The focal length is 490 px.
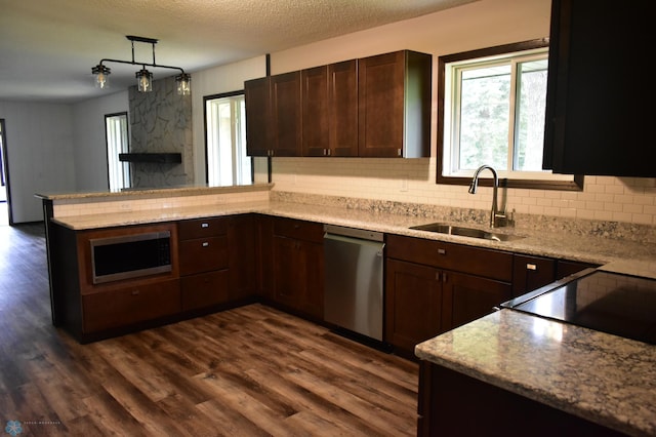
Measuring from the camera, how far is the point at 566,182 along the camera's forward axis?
3.15m

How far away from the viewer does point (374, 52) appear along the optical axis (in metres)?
4.27

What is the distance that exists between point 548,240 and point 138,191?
334 centimetres

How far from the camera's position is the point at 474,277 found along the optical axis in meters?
2.97

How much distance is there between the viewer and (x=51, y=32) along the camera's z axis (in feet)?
14.3

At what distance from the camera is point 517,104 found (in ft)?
11.4

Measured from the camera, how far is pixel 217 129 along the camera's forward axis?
20.7 ft

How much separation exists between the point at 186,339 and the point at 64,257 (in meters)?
1.17

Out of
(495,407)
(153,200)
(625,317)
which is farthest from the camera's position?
(153,200)

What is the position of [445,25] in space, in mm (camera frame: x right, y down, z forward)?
(882, -1452, 3715)

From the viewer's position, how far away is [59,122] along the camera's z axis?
34.2 feet

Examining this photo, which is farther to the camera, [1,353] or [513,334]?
[1,353]

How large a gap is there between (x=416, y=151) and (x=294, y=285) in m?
1.55

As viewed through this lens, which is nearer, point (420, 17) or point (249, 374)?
point (249, 374)

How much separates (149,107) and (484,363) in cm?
727

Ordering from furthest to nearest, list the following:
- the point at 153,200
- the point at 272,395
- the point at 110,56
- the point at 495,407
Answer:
the point at 110,56 > the point at 153,200 > the point at 272,395 > the point at 495,407

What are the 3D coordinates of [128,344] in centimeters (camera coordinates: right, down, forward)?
(-152, 96, 377)

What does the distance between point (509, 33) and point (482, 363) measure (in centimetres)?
278

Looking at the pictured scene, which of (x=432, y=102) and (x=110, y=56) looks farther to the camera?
(x=110, y=56)

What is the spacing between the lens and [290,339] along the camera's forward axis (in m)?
3.84

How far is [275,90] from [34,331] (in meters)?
2.91

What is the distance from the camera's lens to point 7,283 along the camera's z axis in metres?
5.49

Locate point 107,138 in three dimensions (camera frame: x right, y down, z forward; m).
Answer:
(-4.19, -1.51, 9.38)
